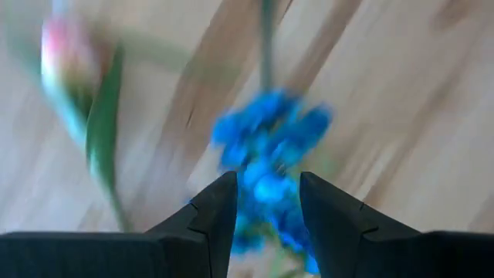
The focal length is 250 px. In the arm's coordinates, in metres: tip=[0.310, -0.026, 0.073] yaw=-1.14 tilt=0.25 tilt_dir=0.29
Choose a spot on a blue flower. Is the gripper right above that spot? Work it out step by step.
Blue flower: pixel (270, 143)
Going straight down, the gripper lands at: (260, 159)
Error right in the picture: about 0.007 m
Error up in the picture: about 0.011 m
Picture right, in the arm's axes = (cos(yaw), sin(yaw)) = (cos(-1.14), sin(-1.14)) = (0.418, -0.909)
Picture up, in the arm's axes = (-sin(yaw), cos(yaw)) = (0.909, 0.418)
Move = error right * picture right + error up * picture up = 0.007 * (0.418, -0.909) + 0.011 * (0.909, 0.418) = (0.013, -0.002) m
Goal = tip + move = (0.310, -0.026) + (0.013, -0.002) = (0.323, -0.028) m
Length of the move = sqrt(0.013^2 + (-0.002)^2) = 0.013 m
Lined up (within 0.02 m)? 0.013 < 0.02, so yes
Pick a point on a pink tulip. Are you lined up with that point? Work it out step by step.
Pink tulip: pixel (65, 54)
Going straight down, the gripper lands at: (260, 159)
Error right in the picture: about -0.139 m
Error up in the picture: about 0.075 m
Picture right, in the arm's axes = (cos(yaw), sin(yaw)) = (cos(-1.14), sin(-1.14)) = (0.418, -0.909)
Picture up, in the arm's axes = (-sin(yaw), cos(yaw)) = (0.909, 0.418)
Move = error right * picture right + error up * picture up = -0.139 * (0.418, -0.909) + 0.075 * (0.909, 0.418) = (0.010, 0.158) m
Goal = tip + move = (0.310, -0.026) + (0.010, 0.158) = (0.320, 0.132) m
Length of the move = sqrt(0.010^2 + 0.158^2) = 0.158 m
Lined up (within 0.02 m)? 0.158 >= 0.02, so no
